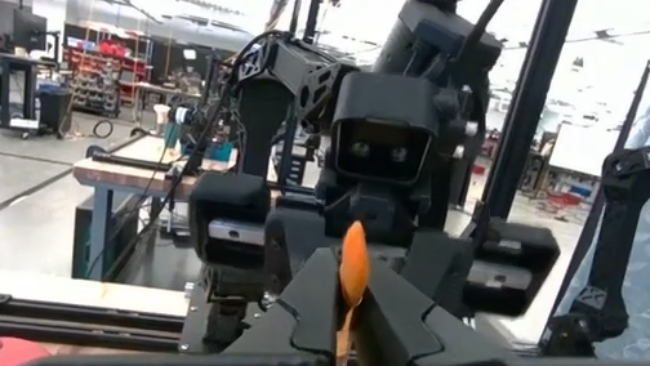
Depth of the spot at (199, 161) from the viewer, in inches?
About 66.3 inches.

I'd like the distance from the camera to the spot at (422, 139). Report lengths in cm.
The depth is 20.0 centimetres.

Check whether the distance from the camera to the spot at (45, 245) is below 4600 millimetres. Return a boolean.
True

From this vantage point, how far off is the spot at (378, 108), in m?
0.196 metres or so.

